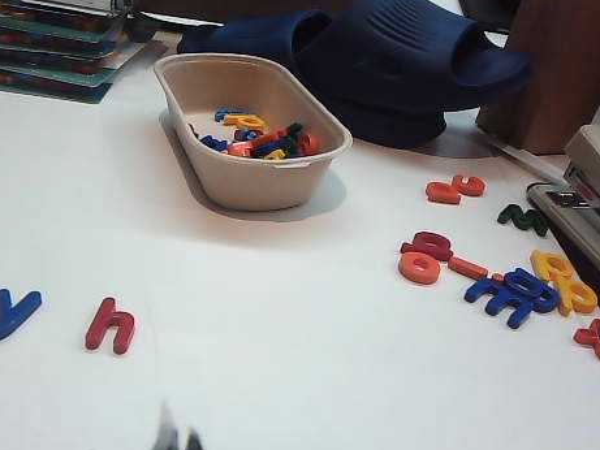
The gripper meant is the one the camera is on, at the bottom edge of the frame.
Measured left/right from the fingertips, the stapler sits 256 millimeters to the right.
